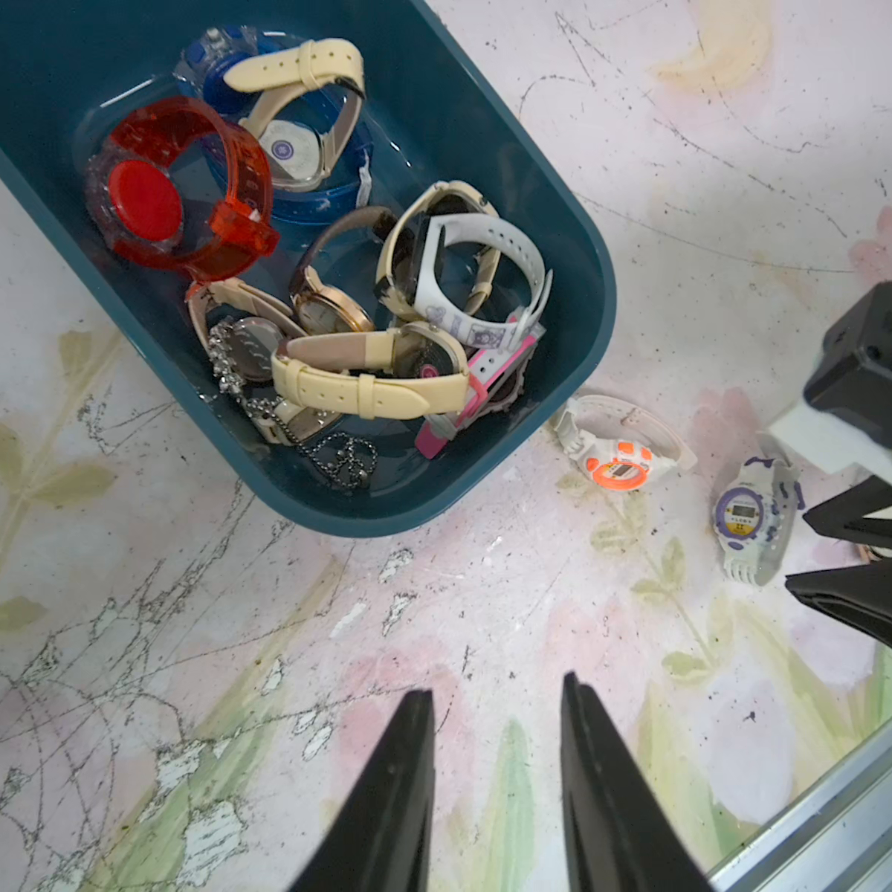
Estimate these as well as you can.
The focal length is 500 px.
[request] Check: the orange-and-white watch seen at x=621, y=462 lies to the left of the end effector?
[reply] No.
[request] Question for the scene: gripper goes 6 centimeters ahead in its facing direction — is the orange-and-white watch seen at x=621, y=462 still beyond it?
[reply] Yes.
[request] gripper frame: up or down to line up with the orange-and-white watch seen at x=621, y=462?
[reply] You'd move down.
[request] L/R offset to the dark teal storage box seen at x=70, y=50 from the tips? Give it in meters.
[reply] 0.177 meters to the left.
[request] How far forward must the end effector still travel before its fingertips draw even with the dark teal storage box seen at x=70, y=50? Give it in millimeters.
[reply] I'd say 189 millimeters.
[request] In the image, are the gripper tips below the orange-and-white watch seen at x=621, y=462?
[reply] Yes.
